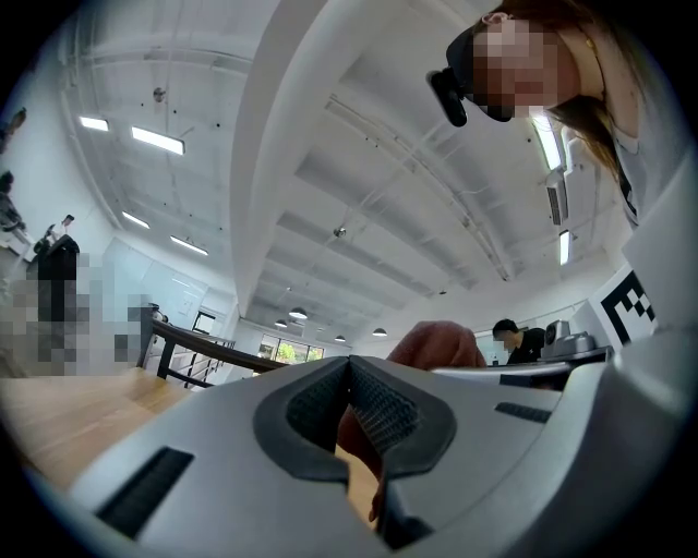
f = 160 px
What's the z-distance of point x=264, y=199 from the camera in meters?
1.8
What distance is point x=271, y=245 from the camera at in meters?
4.2
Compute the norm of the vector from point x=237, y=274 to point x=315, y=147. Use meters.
2.5
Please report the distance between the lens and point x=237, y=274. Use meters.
2.7
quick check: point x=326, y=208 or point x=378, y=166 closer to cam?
point x=378, y=166
